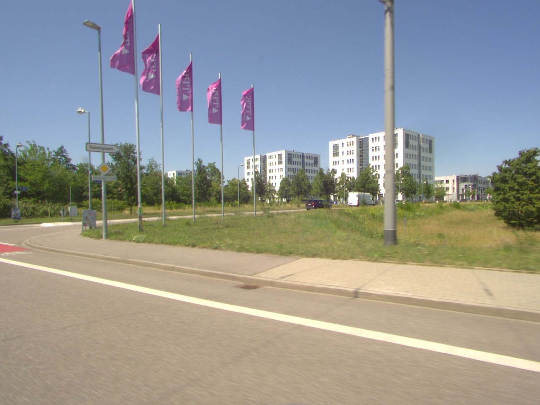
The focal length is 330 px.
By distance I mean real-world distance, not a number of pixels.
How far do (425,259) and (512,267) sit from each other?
1.72 meters

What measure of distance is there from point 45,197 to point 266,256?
42795mm

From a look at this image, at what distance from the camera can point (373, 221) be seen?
3902 cm

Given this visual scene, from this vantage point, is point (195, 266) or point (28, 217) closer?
point (195, 266)

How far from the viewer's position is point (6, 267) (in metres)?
8.87

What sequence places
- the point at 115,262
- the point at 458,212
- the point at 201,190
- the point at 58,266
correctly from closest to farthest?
1. the point at 58,266
2. the point at 115,262
3. the point at 201,190
4. the point at 458,212

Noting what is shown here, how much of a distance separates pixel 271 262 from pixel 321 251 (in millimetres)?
1599

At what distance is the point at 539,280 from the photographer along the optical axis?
5721 mm

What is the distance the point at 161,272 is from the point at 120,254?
292 cm

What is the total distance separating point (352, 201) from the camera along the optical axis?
5468 cm

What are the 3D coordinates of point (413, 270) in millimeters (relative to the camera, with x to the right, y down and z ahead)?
(3087, 1412, 6914)

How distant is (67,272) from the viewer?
26.9ft

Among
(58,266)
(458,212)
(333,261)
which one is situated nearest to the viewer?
(333,261)

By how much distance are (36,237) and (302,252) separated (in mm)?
13824

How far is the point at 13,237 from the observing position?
16815 millimetres

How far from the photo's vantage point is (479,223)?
144 feet

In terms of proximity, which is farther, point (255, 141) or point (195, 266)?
point (255, 141)

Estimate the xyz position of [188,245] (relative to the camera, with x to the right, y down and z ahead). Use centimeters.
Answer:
(-286, 147, 1184)

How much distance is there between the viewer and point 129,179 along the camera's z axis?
38.7m

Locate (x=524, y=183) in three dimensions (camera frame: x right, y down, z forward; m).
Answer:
(27.03, -2.00, 33.59)

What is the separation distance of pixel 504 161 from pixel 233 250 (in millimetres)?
36997

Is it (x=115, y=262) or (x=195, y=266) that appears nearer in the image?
(x=195, y=266)

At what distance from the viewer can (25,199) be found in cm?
3863
